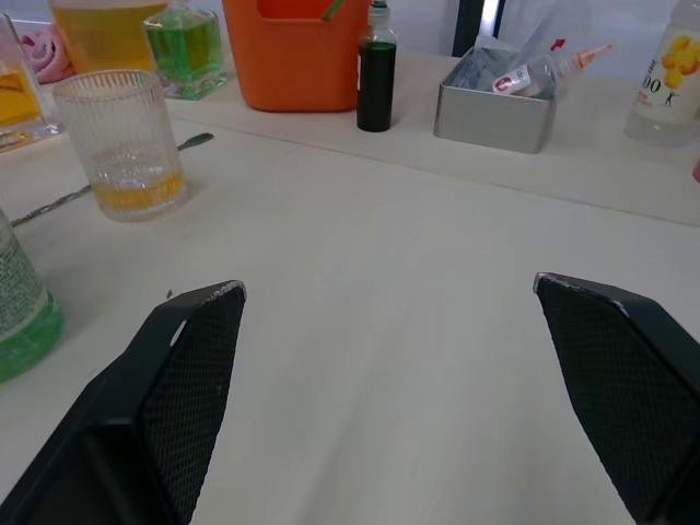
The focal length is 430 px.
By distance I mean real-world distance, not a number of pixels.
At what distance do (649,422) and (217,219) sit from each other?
308 millimetres

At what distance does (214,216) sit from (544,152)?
319mm

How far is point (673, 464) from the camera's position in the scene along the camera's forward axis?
0.200 feet

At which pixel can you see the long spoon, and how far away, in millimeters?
(78, 195), 357 millimeters

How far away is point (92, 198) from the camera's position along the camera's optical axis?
0.35 metres

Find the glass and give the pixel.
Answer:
(123, 143)

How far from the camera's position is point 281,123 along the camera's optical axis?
48.2 centimetres

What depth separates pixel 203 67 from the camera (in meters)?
0.55

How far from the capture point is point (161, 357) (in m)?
0.06

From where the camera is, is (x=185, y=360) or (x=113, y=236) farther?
(x=113, y=236)

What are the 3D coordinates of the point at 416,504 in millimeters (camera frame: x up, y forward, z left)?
(-99, 168, -26)

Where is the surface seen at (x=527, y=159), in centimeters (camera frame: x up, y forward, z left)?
(9.3, 41.3, -17.1)

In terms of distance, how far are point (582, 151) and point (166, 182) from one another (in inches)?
15.25

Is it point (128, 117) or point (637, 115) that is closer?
point (128, 117)

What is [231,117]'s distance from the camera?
495mm

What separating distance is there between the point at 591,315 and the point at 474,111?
1.237 feet

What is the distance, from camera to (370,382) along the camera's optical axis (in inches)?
8.42

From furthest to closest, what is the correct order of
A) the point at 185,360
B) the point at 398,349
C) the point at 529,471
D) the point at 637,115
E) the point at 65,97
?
1. the point at 637,115
2. the point at 65,97
3. the point at 398,349
4. the point at 529,471
5. the point at 185,360

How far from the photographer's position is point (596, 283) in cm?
8.8
